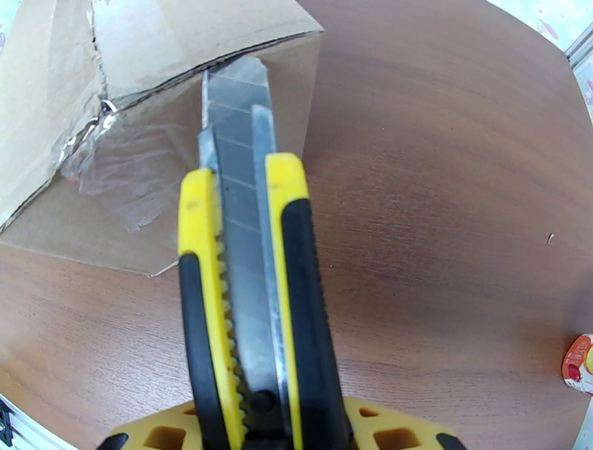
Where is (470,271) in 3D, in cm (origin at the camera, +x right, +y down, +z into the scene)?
(15.2, 2.0, 22.3)

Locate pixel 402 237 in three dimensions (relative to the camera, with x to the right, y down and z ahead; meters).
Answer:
(0.088, -0.007, 0.227)

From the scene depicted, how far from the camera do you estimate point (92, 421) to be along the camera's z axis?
209mm

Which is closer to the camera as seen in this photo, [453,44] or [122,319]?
[122,319]

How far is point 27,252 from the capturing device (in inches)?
9.06

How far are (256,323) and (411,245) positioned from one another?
19.3 centimetres

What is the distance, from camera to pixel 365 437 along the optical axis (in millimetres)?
63

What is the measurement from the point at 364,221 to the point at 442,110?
141mm

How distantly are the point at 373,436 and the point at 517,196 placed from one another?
27.7 cm

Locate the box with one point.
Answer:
(44, 96)

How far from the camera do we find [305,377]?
5.7 cm

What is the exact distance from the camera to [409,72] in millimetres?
249

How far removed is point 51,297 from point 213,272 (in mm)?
265

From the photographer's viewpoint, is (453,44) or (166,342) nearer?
(166,342)

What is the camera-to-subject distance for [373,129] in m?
0.239

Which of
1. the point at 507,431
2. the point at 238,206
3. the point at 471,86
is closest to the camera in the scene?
the point at 238,206

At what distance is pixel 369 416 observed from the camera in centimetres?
7.4

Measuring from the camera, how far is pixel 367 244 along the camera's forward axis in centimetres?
22.7
